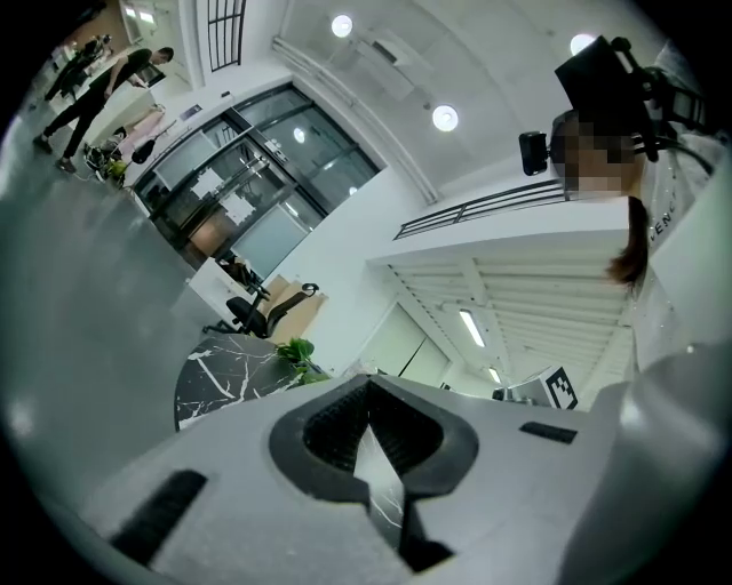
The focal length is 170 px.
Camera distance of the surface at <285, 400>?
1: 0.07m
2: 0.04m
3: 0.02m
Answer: 1: 0.07m
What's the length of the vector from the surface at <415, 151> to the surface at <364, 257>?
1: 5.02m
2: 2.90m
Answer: 2: 2.90m
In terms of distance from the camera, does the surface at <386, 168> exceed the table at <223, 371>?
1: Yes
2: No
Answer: 1: Yes
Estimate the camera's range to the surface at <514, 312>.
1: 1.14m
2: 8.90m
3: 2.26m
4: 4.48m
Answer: 3: 2.26m
